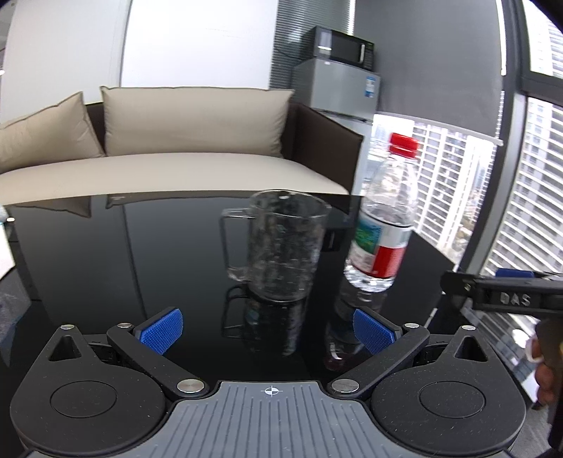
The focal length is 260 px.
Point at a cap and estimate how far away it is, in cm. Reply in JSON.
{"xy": [403, 145], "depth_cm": 24.8}
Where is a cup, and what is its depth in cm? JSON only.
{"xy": [286, 228], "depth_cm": 25.1}
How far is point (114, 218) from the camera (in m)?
0.452
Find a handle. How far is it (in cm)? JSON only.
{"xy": [237, 274], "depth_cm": 34.7}
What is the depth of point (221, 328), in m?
0.257
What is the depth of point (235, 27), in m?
1.280
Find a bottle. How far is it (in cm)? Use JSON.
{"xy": [387, 210], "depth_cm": 26.2}
